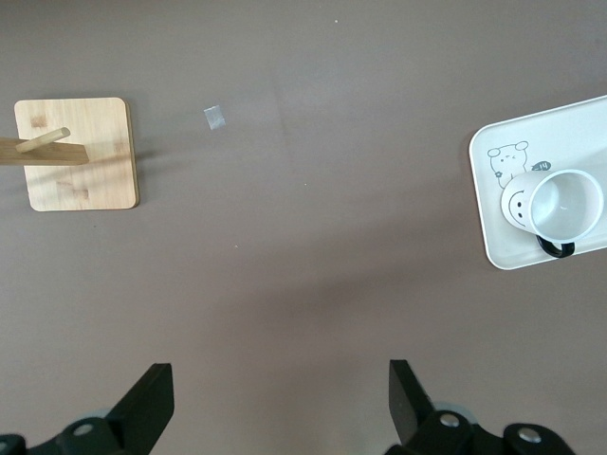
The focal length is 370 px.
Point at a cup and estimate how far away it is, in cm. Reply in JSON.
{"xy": [555, 206], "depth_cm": 53.7}
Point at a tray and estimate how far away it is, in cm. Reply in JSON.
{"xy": [561, 137], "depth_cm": 52.6}
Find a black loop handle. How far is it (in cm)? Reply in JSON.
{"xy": [567, 248], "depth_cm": 48.9}
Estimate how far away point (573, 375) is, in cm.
59.2
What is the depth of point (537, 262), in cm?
55.6
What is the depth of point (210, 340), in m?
0.592
